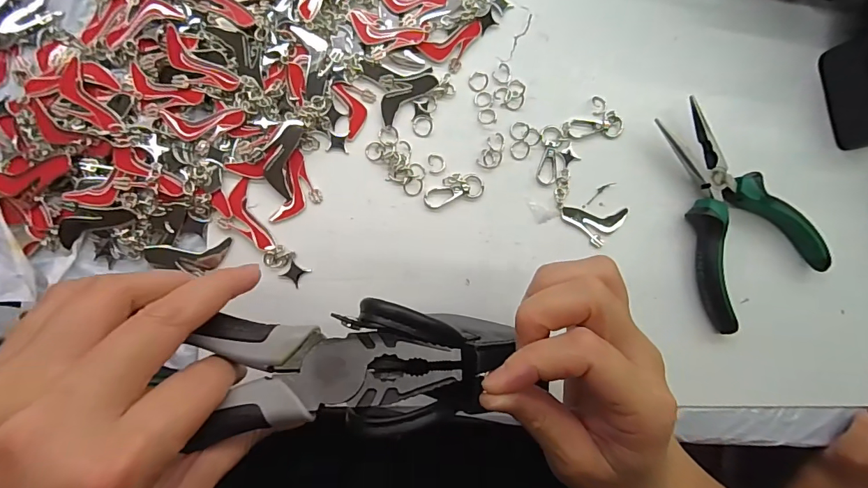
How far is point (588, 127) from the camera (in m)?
0.30
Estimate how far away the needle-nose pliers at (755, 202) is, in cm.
30.5
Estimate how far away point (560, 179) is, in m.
0.29
